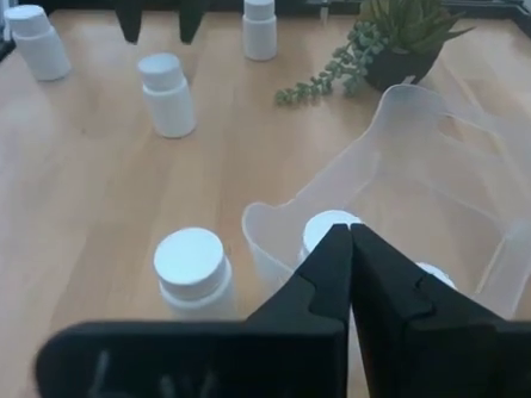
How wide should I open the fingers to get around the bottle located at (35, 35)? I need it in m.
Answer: About 0.042 meters
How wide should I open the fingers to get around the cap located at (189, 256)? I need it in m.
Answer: About 0.034 meters
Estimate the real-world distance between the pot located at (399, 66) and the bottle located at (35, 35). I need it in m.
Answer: About 0.382 meters
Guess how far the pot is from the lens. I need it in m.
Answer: About 0.412 meters
